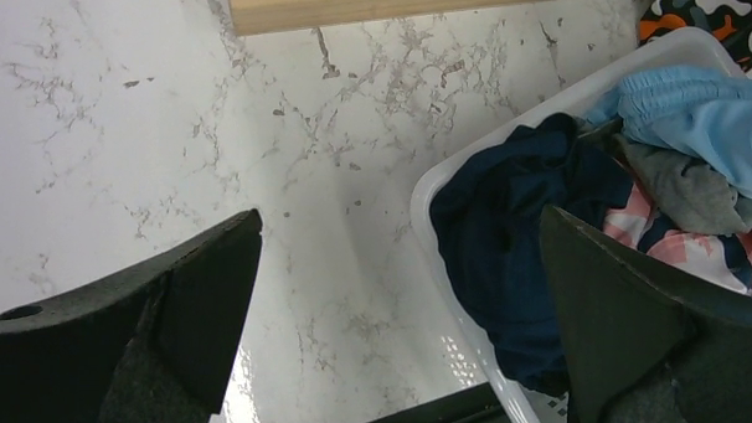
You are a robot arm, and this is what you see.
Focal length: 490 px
Looking at the picture, would you say the pink-patterned cloth at column 751, row 262 is left or right of the white basket at column 536, row 416? -> right
If the camera-carrying gripper advances 3.5 centimeters, do the fingertips travel past the point even with the pink-patterned cloth at column 751, row 262? -> no
Vertically in the frame, which direction is the pink-patterned cloth at column 751, row 262 from the white basket at column 536, row 416: down or up? -> up
